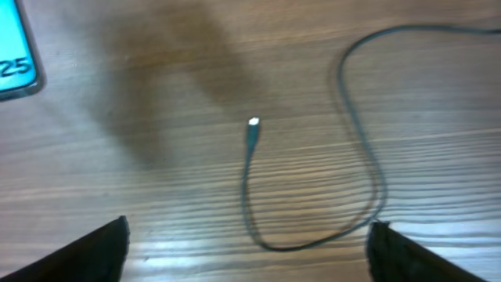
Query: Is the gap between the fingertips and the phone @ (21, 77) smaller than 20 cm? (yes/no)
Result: no
